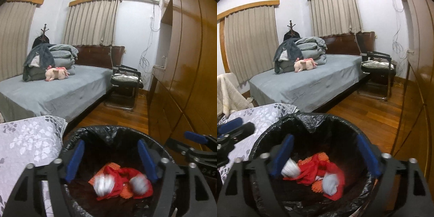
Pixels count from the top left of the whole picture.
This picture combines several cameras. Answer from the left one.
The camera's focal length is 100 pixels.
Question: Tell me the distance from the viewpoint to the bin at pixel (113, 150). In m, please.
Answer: 0.348m.

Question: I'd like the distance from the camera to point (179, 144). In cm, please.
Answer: Around 11.9cm.

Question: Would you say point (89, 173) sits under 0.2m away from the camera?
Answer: Nope

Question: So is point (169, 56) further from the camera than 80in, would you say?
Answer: Nope

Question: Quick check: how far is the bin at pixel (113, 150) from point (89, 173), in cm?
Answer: About 12.6cm, straight-line.

